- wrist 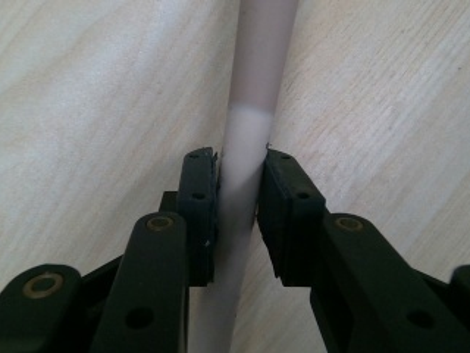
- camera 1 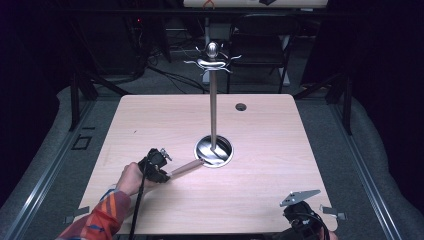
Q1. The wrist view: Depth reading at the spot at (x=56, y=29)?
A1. About 4.3 inches.

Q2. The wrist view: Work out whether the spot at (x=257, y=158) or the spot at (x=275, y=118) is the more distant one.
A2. The spot at (x=275, y=118).

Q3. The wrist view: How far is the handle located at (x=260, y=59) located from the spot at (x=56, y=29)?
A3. About 3.1 inches.

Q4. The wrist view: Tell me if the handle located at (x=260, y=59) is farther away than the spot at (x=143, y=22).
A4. Nope.

